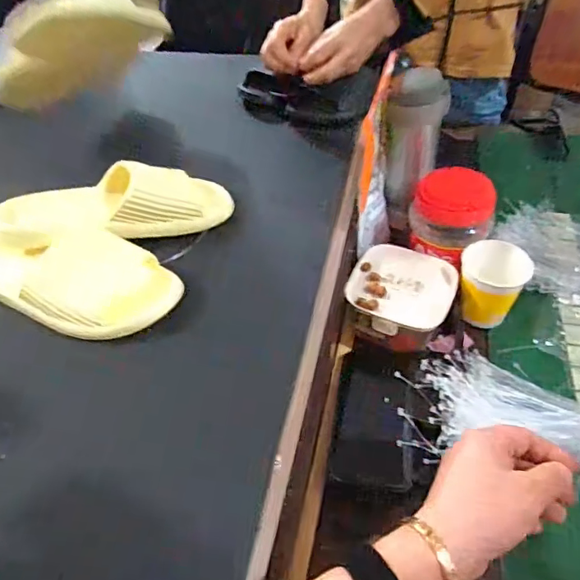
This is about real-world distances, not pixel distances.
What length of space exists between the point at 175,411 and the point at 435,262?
33.0cm

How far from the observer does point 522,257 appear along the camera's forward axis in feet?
1.79

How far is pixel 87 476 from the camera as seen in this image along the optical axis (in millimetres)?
415

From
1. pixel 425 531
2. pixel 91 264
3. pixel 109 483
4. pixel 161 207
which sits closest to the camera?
pixel 425 531

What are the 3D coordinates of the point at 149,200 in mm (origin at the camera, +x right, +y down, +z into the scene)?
(-150, -96, 531)

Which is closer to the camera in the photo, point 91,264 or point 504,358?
point 91,264

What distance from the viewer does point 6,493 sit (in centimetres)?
39.5

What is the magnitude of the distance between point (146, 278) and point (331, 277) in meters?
0.19

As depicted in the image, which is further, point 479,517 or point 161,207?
point 161,207

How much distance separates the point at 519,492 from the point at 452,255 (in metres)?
0.31

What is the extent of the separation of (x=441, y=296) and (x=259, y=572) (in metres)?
0.33

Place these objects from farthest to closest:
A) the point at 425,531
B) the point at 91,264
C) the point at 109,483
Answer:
the point at 91,264
the point at 109,483
the point at 425,531

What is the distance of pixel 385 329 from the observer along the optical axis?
530mm

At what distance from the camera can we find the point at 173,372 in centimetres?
46.0

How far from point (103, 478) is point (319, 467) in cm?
19.3

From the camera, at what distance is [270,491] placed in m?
0.36

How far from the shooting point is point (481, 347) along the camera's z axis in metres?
0.57

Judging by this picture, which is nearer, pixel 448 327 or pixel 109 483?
pixel 109 483

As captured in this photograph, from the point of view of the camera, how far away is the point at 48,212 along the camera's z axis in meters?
0.53

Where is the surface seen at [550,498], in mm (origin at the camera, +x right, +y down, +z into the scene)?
(168, 134, 318)

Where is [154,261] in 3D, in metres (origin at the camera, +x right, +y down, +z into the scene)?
(-0.137, -0.029, 0.503)

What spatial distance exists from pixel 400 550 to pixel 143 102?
90.2cm

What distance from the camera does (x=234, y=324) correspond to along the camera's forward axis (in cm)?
47.9
